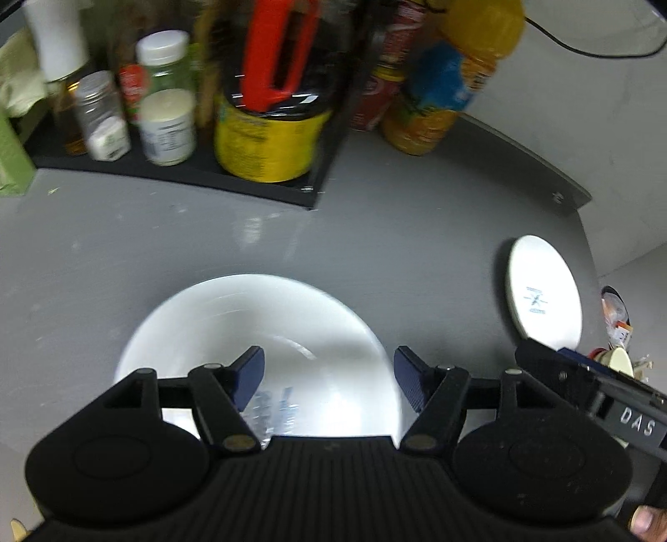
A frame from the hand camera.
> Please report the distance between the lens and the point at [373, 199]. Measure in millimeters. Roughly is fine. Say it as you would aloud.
Three hundred twenty-seven millimetres
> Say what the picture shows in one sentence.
The picture shows a black gripper above a grey counter with white dishware on it and a black rack of bottles and jars behind.
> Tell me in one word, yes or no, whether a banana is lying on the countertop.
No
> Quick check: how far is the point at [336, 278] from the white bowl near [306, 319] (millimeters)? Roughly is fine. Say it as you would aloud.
Sixty-three millimetres
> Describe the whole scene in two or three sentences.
A black gripper reaches in from the bottom over a grey countertop, with a large round white dish between its jaws and a smaller round white item off to the right. At the top left, a black rack holds several small bottles and jars and a larger container with a yellow label and a red handle. More packaged items, including a yellow-orange bottle, stand next to the rack near a pale wall.
